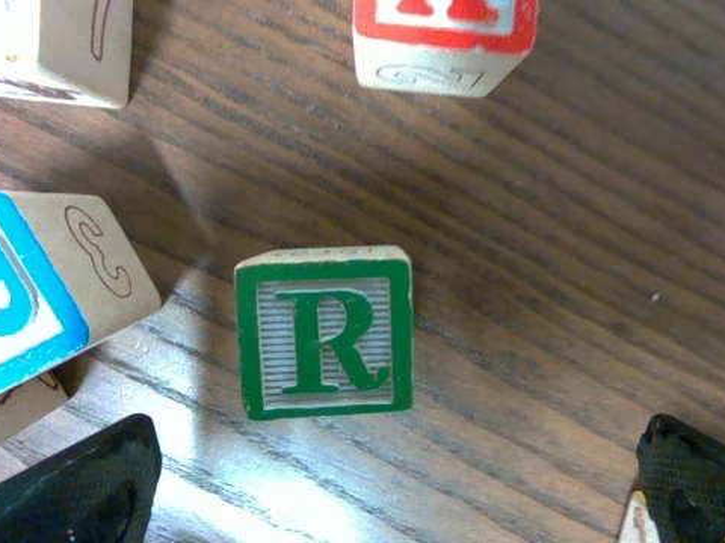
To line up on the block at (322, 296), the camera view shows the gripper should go up.
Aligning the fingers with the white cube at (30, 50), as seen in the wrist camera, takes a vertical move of 7 cm up.
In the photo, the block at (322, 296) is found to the left of the gripper.
